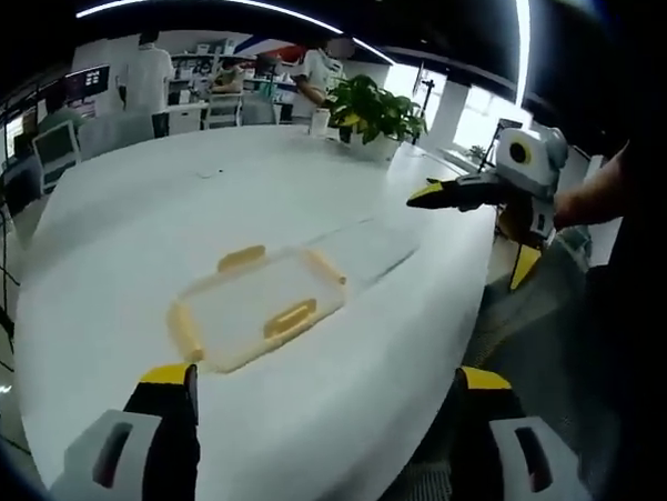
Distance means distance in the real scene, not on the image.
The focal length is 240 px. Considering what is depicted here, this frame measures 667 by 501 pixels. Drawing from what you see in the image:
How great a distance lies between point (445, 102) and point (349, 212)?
6.109 meters

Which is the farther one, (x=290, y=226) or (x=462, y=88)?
(x=462, y=88)

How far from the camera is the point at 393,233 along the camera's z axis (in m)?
0.429

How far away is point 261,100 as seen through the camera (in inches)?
90.32

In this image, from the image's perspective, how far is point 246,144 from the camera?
72.0 centimetres

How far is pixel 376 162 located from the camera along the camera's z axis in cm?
86.1

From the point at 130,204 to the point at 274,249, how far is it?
32.3 cm

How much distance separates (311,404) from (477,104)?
20.922 ft

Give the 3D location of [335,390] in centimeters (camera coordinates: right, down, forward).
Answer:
(0.3, 12.4, 18.3)

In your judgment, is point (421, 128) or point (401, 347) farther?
point (421, 128)

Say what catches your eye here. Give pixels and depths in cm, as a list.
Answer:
- potted plant (370, 113): 73.0 cm
- lid (243, 306): 23.2 cm
- white table (144, 226): 28.8 cm

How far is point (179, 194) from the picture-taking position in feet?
1.245

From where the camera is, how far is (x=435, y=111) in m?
4.766

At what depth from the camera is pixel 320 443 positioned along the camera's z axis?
140 mm

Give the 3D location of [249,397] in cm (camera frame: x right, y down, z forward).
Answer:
(-7.0, 12.1, 15.9)

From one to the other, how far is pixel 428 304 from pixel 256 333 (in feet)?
0.737

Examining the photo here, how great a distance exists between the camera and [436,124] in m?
4.871

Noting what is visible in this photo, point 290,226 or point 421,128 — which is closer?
point 290,226
